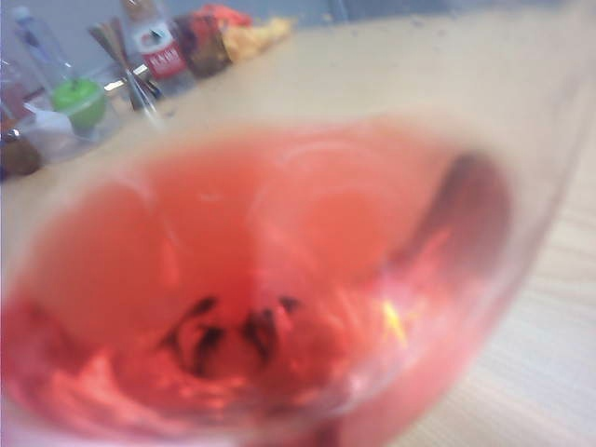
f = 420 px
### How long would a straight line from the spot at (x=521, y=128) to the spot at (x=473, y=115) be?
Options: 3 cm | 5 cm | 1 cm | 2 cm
5 cm

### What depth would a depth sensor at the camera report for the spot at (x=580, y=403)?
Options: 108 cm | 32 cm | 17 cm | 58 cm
17 cm

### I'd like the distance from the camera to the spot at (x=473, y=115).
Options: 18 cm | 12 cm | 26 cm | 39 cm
39 cm

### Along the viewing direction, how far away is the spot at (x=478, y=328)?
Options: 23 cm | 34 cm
23 cm

